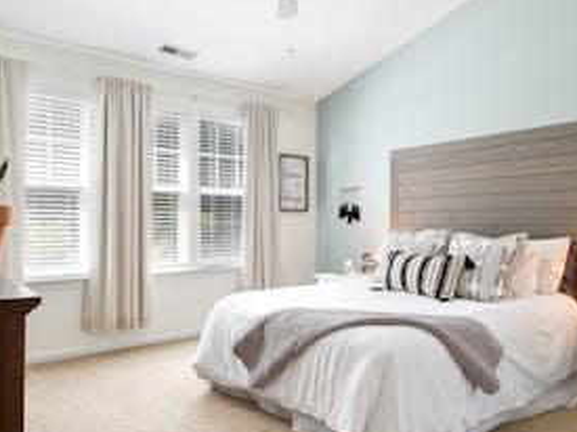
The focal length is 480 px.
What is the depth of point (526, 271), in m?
3.11
